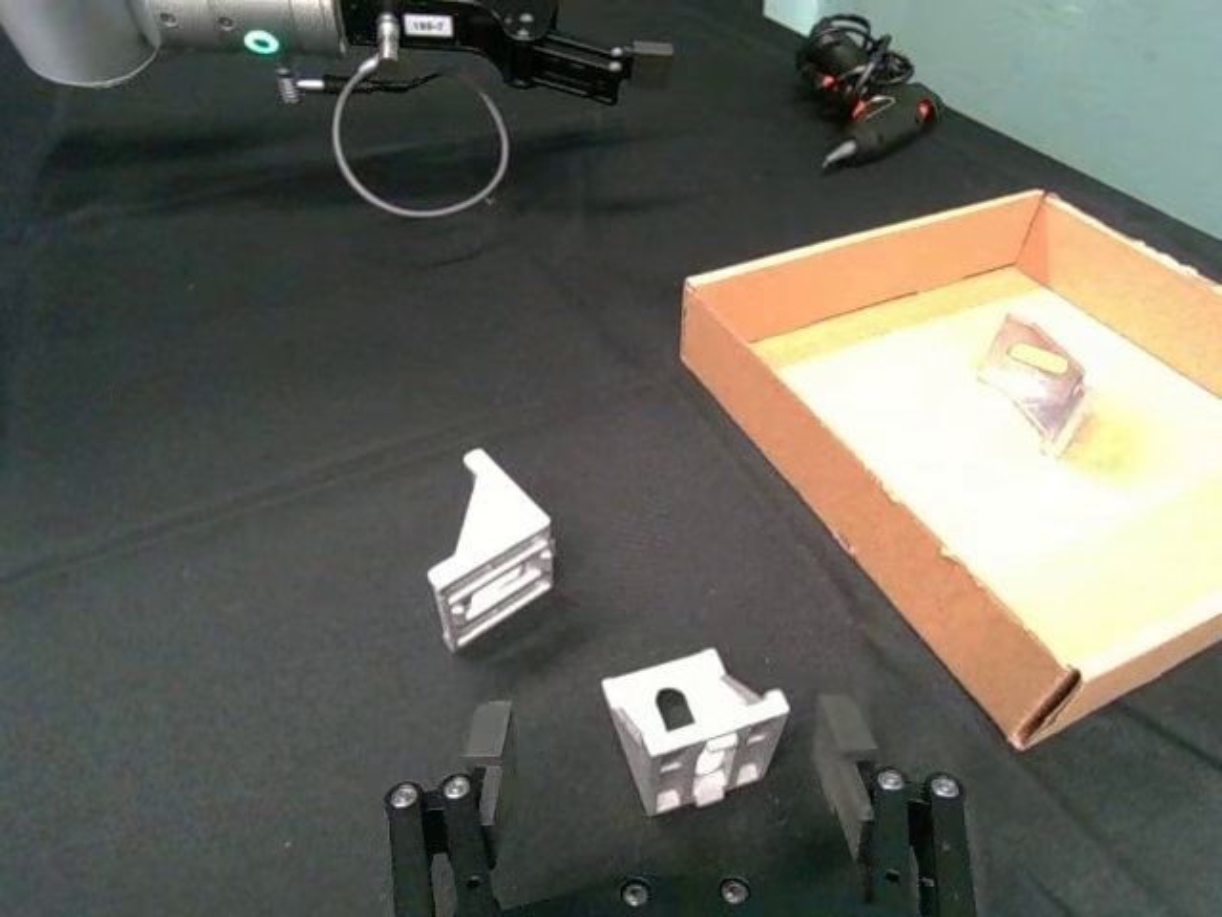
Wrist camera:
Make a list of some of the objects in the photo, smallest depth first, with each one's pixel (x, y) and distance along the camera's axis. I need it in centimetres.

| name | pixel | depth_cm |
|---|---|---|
| white plastic bracket | [730, 740] | 17.4 |
| white plastic bracket | [501, 562] | 21.9 |
| cardboard box | [1053, 589] | 24.8 |
| black electric screwdriver | [892, 117] | 47.7 |

